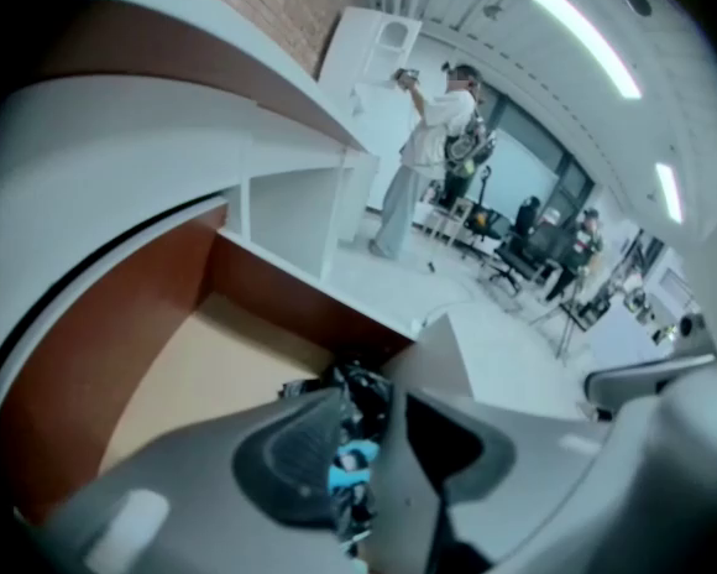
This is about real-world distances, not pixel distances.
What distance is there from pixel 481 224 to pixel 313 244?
2.32 meters

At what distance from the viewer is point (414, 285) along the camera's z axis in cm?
135.1

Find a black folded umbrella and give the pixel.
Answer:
(364, 382)

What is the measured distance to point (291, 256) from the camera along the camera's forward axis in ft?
2.54

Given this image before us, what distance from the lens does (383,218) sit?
1437 millimetres

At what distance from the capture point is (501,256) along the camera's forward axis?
1.48 metres

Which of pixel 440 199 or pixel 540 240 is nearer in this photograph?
pixel 540 240

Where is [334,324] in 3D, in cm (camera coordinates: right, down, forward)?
(-3.1, 4.8, 23.2)

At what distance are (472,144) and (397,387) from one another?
1.39 metres

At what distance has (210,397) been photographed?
0.14m

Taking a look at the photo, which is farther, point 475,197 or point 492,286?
point 475,197

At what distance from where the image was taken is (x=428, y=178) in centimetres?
110.8

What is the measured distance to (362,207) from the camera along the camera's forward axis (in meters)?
1.46

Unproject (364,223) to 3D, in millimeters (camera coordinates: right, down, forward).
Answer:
(59, -740, 2110)

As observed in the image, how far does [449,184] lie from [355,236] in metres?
2.30

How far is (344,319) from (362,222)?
6.793 ft

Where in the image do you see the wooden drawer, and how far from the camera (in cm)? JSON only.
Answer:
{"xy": [208, 351], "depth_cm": 17.2}

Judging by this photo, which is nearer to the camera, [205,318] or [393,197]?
[205,318]

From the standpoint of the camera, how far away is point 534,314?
1.61 metres
